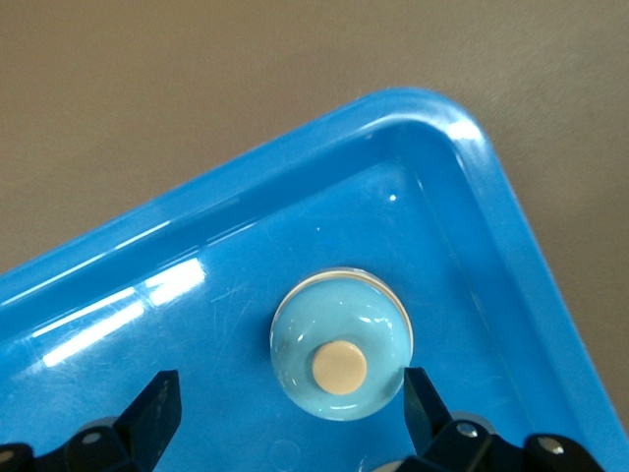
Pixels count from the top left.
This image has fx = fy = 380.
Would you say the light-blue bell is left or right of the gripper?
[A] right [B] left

[A] right

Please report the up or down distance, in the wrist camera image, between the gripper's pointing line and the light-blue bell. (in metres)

Up by 0.019 m

